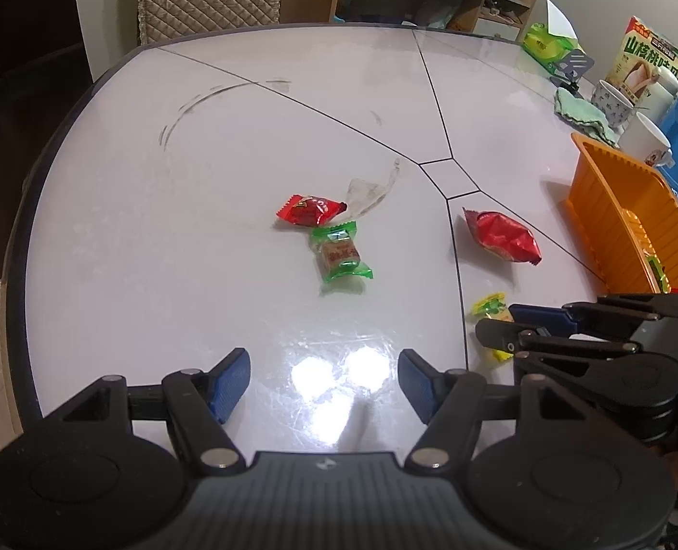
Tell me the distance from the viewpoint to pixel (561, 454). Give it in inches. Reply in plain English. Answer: The camera is separated from pixel (561, 454) by 2.1 inches.
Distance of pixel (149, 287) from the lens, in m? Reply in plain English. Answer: The range from the camera to pixel (149, 287) is 0.209 meters.
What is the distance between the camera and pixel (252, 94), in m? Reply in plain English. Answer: The distance from the camera to pixel (252, 94) is 0.334 meters.
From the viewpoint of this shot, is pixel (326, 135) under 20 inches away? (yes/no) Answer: yes
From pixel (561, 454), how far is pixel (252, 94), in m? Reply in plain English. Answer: From pixel (561, 454) to pixel (252, 94) it is 0.382 meters.
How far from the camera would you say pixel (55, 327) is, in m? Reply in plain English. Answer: Pixel (55, 327) lies at roughly 0.180 meters from the camera.
